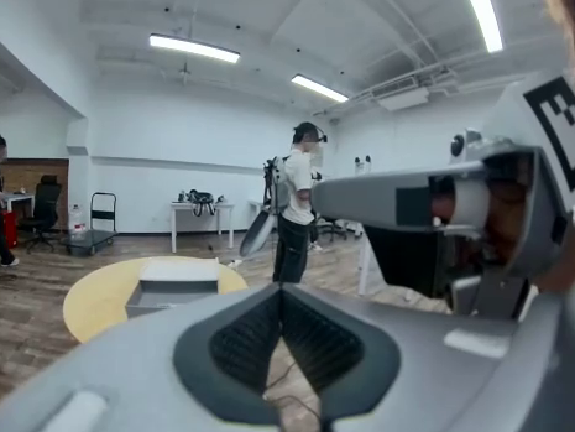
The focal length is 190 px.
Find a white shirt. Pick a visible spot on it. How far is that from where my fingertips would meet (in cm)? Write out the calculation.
Where the fingertips would meet: pixel (284, 277), depth ≈ 11.0 cm
White shirt: pixel (297, 212), depth ≈ 139.0 cm
Forward = object depth − fingertip depth = 139.0 − 11.0 = 128.0 cm
Right of the fingertips ≈ 18.5 cm
Down from the fingertips ≈ 9.9 cm
Distance = √(forward² + right² + down²) = √(128.0² + 18.5² + 9.9²) = 129.7 cm
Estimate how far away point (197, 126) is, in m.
3.11
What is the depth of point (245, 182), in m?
3.64
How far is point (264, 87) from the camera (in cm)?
323.9
